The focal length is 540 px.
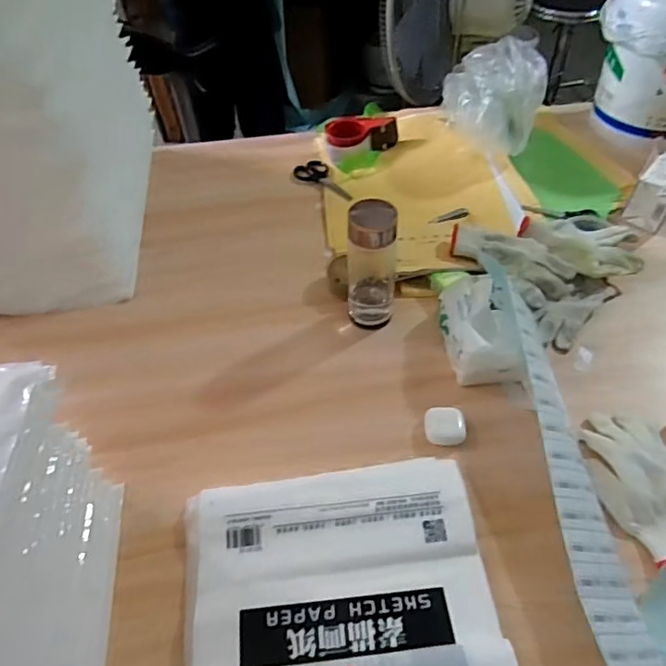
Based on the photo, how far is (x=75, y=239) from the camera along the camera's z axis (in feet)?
2.561

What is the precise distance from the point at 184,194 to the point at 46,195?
303mm

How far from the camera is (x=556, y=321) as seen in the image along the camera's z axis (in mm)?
771

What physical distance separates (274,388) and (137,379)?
0.617ft

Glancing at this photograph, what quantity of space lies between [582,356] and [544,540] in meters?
0.276

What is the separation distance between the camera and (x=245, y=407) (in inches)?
29.03

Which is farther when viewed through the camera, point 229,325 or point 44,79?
point 229,325

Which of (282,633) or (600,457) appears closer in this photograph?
(282,633)

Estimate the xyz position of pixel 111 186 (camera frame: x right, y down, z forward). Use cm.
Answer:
(-32.0, -21.1, 77.6)

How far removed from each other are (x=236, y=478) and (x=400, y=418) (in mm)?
220

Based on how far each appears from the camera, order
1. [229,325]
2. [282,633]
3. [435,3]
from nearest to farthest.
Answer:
[282,633] → [229,325] → [435,3]

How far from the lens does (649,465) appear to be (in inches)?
23.93

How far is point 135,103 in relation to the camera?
94.8 cm

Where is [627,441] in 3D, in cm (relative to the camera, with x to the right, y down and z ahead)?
(34.1, 12.5, 62.2)

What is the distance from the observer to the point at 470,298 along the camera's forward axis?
0.720 meters

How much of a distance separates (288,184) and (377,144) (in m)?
0.190

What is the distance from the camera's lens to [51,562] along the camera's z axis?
45.5 centimetres

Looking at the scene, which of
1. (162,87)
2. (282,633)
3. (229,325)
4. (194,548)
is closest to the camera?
(282,633)

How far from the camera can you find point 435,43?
3.739ft

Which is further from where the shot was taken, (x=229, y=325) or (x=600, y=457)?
(x=229, y=325)

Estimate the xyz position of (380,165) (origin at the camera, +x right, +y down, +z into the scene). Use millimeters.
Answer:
(90, -317, 1016)

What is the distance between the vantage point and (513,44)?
91.6cm

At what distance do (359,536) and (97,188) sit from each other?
57.7 cm
